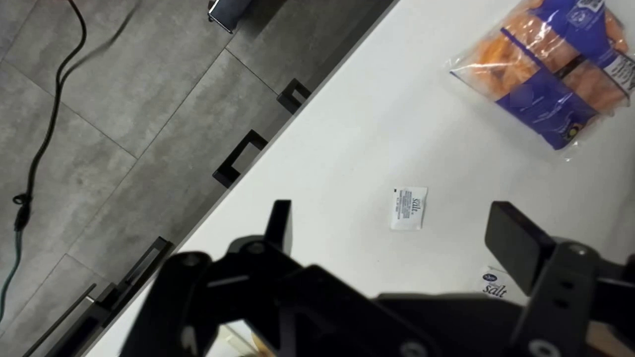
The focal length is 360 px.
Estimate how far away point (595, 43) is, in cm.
21.6
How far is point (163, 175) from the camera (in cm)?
118.8
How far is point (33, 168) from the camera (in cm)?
117.2
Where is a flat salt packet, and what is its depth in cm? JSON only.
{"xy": [409, 207], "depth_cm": 29.1}
